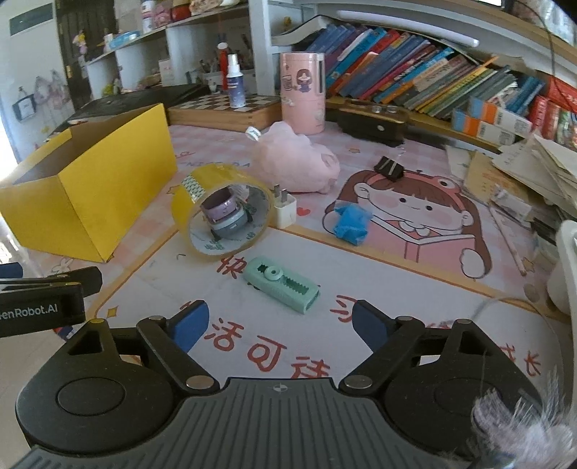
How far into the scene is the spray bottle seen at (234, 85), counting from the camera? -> 18.6 inches
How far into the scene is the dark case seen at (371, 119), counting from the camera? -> 17.1 inches
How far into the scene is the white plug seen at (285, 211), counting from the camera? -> 10.9 inches
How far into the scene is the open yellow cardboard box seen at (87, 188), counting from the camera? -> 8.8 inches
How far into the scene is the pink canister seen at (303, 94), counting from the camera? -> 16.9 inches
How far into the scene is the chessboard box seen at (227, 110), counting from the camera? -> 19.7 inches
